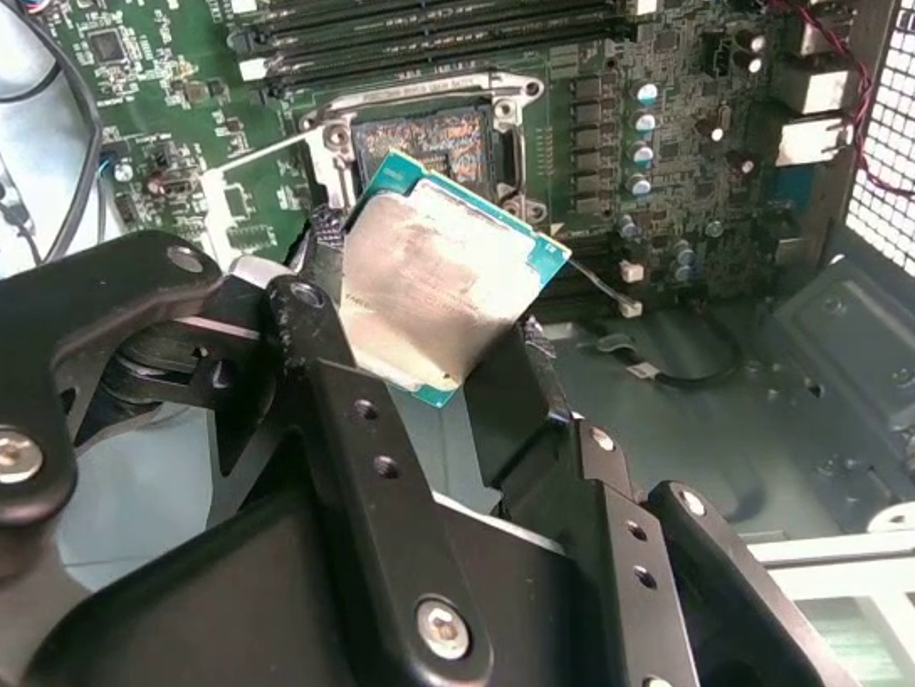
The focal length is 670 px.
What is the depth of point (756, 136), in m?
0.28
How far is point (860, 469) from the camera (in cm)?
22.5
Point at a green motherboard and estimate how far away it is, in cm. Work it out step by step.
Location: (615, 91)
Edges: (104, 124), (838, 124)
Span in pixels = 838 - 104 = 734 px
Physical span: about 29.5 cm
Distance from the camera = focal length * physical span / span in pixels = 670 * 29.5 / 734 = 26.9 cm
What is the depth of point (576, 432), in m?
0.12
